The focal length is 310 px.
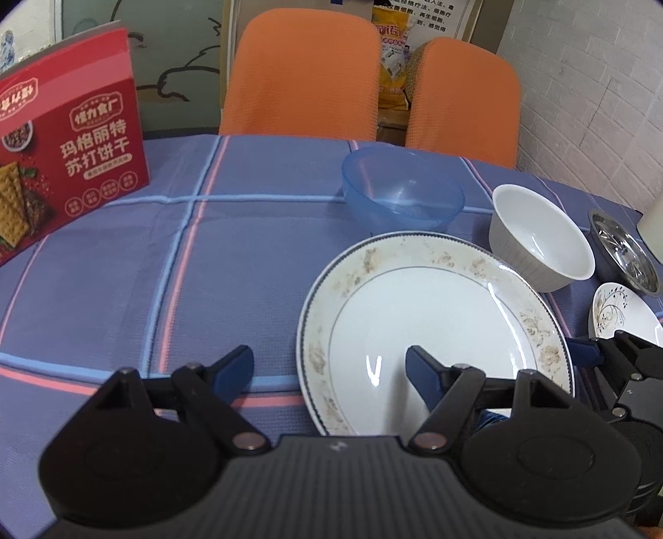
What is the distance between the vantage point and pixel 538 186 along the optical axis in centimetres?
36.7

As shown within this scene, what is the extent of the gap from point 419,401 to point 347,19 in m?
0.742

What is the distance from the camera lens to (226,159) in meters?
0.271

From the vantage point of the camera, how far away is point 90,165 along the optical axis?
0.175 metres

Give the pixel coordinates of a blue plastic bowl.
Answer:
(402,189)

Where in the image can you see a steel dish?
(622,249)

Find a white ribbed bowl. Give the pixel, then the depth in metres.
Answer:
(541,236), 0.257 metres

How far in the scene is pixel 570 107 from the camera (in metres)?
0.631

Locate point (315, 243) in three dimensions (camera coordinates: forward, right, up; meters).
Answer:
(0.219, -0.019, 0.023)

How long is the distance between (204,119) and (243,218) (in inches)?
46.42

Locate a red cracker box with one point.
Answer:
(62, 158)

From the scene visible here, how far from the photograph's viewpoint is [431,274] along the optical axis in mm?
190

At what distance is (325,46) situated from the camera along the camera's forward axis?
55.1cm

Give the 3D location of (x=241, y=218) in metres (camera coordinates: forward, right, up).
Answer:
(0.223, -0.077, 0.043)

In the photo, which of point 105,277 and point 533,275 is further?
point 533,275

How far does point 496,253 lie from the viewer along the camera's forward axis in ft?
0.749

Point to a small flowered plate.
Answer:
(622,313)

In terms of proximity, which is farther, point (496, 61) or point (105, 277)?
point (496, 61)

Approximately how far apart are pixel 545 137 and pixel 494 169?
0.679 metres

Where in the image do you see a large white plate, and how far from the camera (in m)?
[435, 328], 0.175 m

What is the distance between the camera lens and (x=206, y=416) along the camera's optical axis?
0.067 m

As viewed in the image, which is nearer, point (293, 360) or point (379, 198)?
point (293, 360)

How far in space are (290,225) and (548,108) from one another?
1002 mm
